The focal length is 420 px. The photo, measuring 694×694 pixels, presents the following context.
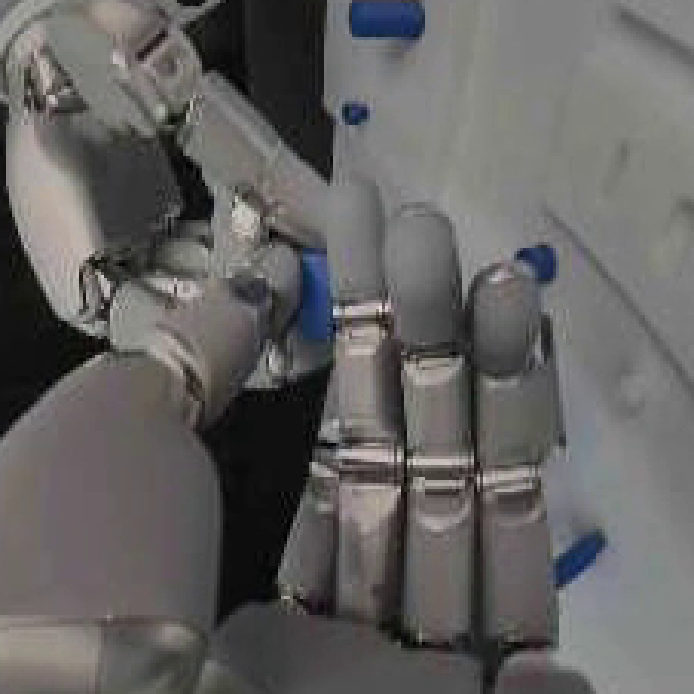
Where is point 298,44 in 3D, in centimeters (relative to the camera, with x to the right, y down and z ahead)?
(-4.2, -25.4, 39.0)

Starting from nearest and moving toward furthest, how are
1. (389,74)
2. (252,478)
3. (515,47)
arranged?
(515,47) < (389,74) < (252,478)

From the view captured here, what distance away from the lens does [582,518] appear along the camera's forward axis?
167mm

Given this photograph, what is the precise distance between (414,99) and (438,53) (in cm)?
2.9

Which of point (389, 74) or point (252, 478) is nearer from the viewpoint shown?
point (389, 74)

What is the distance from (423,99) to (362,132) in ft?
0.237

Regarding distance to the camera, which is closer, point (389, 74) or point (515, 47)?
point (515, 47)

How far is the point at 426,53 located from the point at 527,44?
0.059m

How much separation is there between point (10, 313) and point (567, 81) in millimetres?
1156

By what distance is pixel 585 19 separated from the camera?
12.3cm

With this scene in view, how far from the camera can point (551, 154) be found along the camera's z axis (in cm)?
15.1

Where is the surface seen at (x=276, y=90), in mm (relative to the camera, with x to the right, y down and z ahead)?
(-80, -261, 482)

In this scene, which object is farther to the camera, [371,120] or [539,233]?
[371,120]

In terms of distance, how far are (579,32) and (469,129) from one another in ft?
0.239

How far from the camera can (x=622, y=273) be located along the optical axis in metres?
0.131

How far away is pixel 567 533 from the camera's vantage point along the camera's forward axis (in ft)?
0.580

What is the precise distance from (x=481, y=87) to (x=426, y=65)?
0.109ft

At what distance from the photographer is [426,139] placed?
0.214 metres

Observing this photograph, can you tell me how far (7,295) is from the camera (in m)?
0.856

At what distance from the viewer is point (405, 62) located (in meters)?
0.210

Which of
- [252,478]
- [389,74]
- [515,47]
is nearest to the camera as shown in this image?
[515,47]

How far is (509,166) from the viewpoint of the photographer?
0.580 feet

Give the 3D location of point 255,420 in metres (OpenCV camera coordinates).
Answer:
(-0.165, 0.106, 0.732)
